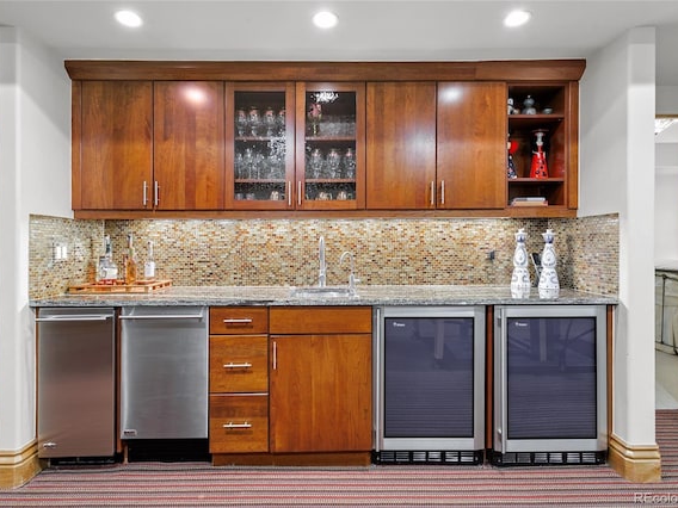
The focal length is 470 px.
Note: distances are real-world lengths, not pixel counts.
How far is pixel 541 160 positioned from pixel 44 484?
3.56 m

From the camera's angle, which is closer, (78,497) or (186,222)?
(78,497)

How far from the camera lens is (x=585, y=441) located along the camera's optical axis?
270 centimetres

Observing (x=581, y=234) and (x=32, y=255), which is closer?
(x=32, y=255)

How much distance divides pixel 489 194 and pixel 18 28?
113 inches

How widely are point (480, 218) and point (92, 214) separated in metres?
2.59

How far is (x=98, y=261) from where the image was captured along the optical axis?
3.32 meters

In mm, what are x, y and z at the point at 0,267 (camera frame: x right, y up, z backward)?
(-1797, -73, -2465)

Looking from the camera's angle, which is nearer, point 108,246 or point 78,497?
point 78,497

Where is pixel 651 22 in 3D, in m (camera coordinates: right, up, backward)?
(1.65, 1.23, -2.52)

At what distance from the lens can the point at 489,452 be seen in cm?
275

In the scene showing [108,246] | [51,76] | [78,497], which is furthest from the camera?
[108,246]

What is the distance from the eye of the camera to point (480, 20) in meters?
2.48

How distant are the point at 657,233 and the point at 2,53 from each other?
7045 millimetres

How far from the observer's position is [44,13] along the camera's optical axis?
2.36 metres

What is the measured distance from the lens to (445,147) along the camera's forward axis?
3021mm

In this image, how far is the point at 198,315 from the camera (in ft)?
8.60

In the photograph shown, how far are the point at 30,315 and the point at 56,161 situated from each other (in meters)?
0.93

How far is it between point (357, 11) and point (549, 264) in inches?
73.4

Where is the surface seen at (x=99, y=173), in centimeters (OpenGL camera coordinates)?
(-153, 51, -297)

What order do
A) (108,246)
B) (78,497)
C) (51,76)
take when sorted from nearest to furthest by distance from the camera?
(78,497) < (51,76) < (108,246)

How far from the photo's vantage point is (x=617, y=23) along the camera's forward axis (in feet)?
8.28

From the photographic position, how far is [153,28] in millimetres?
2531
